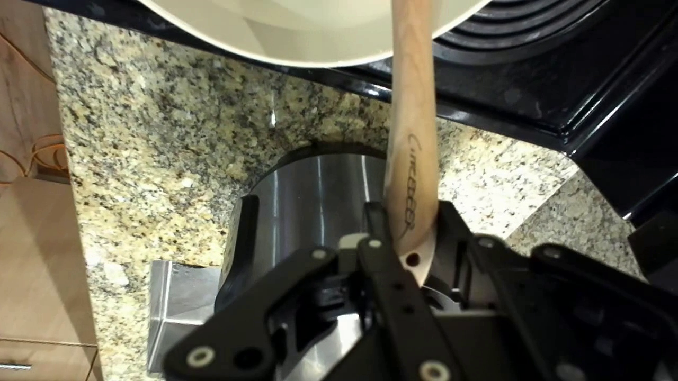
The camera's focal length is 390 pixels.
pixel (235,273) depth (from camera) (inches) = 13.9
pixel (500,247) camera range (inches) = 4.9
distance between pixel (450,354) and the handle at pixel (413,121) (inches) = 4.2
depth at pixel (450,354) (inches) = 2.9
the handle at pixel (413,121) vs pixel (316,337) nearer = pixel (316,337)
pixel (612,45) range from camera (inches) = 12.8
